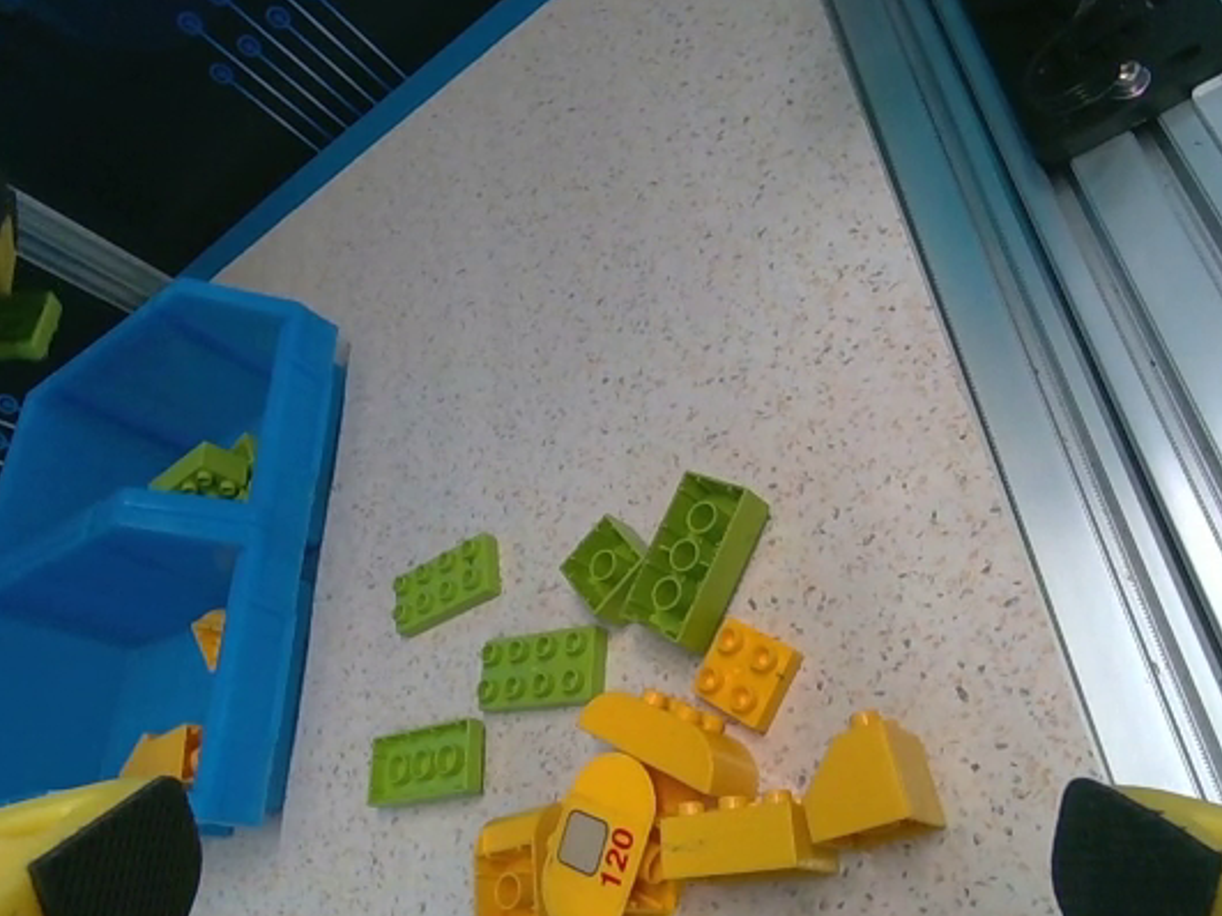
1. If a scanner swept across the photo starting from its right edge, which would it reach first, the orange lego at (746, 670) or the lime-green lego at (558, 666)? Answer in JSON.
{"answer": "the orange lego"}
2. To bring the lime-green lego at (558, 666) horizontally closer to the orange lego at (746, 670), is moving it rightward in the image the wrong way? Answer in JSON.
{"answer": "no"}
